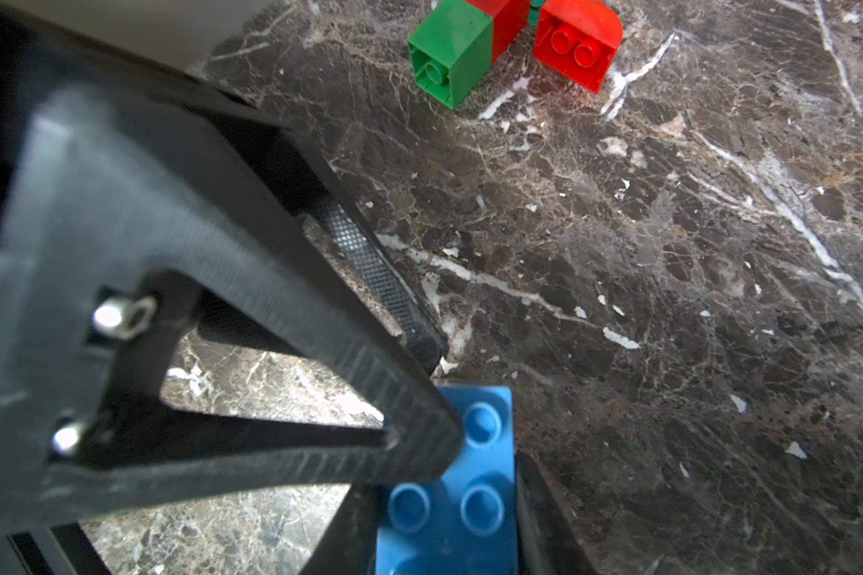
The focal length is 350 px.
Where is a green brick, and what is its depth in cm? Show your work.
Pixel: (452, 37)
Endpoints: (421, 23), (482, 75)
Span in the image = sqrt((482 - 421)^2 + (75 - 23)^2) = 80 px
True span: about 4.4 cm
Depth = focal length * true span / span in the image = 350 * 4.4 / 80 = 19.3 cm
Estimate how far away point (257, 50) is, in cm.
24.2
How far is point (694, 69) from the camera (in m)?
0.208
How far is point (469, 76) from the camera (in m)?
0.206
